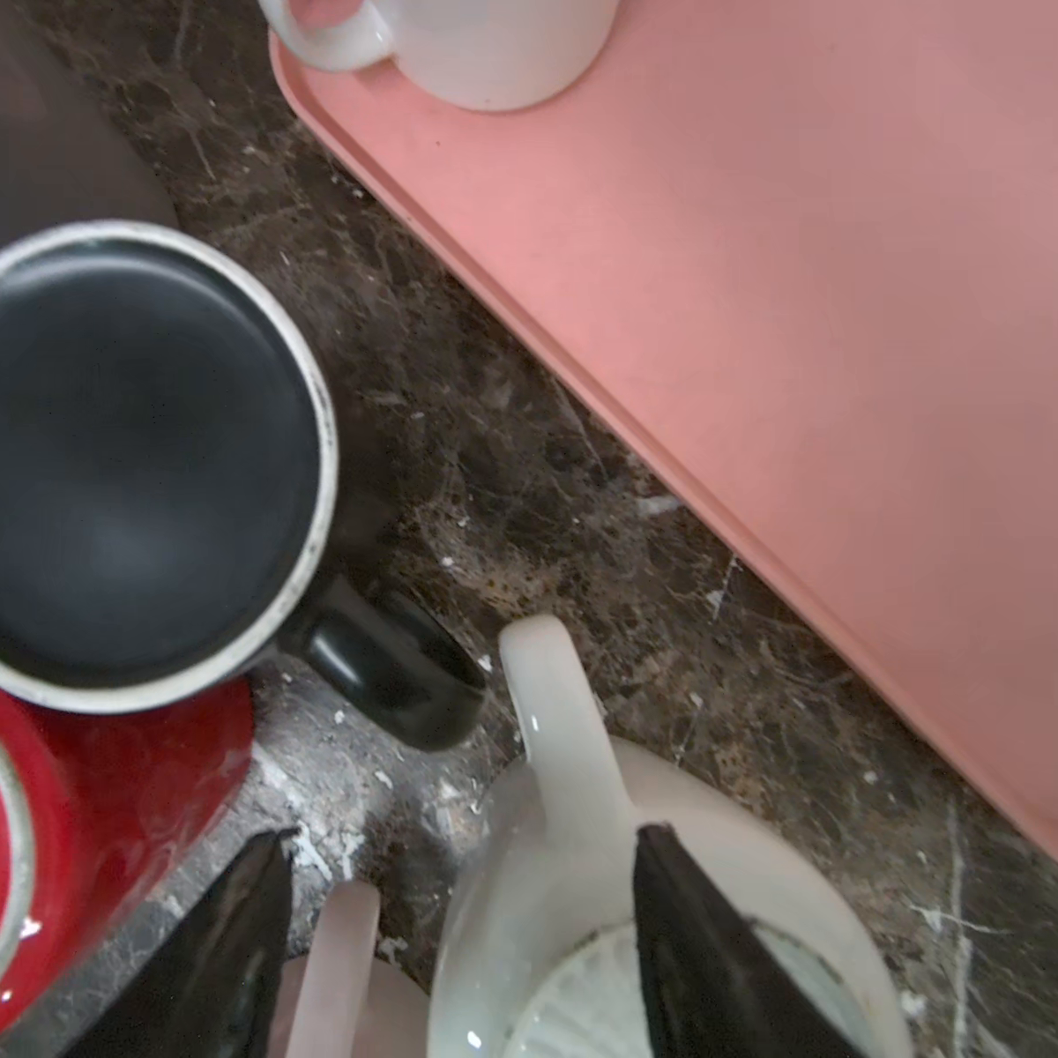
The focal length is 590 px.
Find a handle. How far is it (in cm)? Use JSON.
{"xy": [339, 49], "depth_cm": 17.5}
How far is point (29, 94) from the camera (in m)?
0.131
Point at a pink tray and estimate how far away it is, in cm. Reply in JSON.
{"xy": [904, 255], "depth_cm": 19.6}
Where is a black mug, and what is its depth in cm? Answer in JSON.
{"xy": [110, 446], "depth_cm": 10.4}
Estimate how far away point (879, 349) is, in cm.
19.5
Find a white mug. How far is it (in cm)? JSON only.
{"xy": [487, 53], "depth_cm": 17.1}
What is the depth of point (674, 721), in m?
0.194
